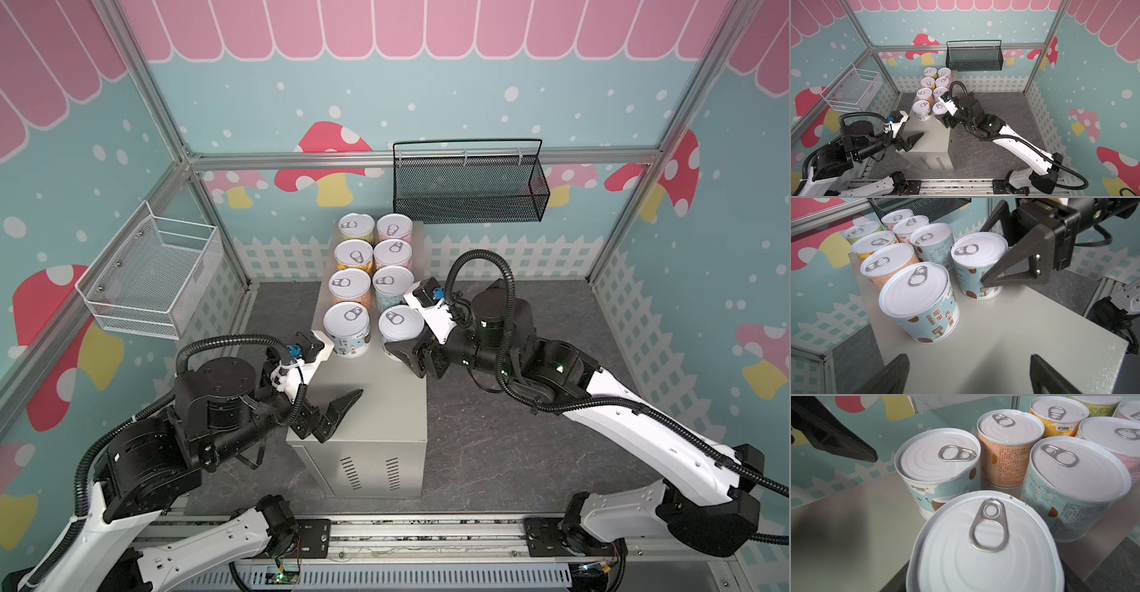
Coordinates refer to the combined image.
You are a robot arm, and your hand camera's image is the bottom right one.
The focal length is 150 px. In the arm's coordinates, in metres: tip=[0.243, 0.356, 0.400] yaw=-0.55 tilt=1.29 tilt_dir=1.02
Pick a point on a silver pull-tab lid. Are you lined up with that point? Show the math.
Silver pull-tab lid: pixel (984, 565)
Going straight down, the gripper lands at: (984, 558)
Error right in the image ≈ 0.000 m
Error up in the image ≈ -0.011 m
Image right, in the arm's axes = (cos(yaw), sin(yaw)) = (cos(-0.55), sin(-0.55)) = (0.853, -0.523)
Image up, in the arm's axes = (-sin(yaw), cos(yaw)) = (0.523, 0.853)
Move = error right × image right + error up × image up = 0.000 × (0.853, -0.523) + (-0.011) × (0.523, 0.853) = (-0.006, -0.009) m
New position = tip + move = (0.243, 0.356) + (-0.006, -0.009) = (0.237, 0.347) m
Distance to move = √((-0.006)² + (-0.009)²) = 0.011 m
Lined up (within 0.02 m)? 0.011 < 0.02, so yes
